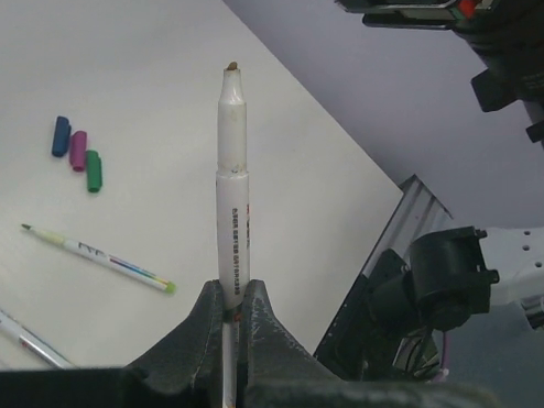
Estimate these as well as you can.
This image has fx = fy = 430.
1. In three-dimensional space, how far apart are the spot at pixel (104, 213) and the spot at pixel (314, 278)?
9.5 inches
2. Camera-to-spot at pixel (136, 211) range?
15.9 inches
3. how far is the spot at pixel (524, 214) from the spot at pixel (319, 111) in real life
14.0 inches
4. Compare the depth of the spot at pixel (524, 214) and the spot at pixel (314, 278). Which is farther?
the spot at pixel (524, 214)
5. The spot at pixel (478, 403) is how far from the camera?
1.2 inches
6. I need to know: is the spot at pixel (319, 111) nearer the camera than the spot at pixel (104, 213) is? Write 1 for yes and 0 for no.
0
7. What depth would a depth sensor at the camera report for the spot at pixel (13, 193)?
13.7 inches
8. Compute the norm of the vector from the spot at pixel (478, 403) to the spot at pixel (13, 193).
15.4 inches
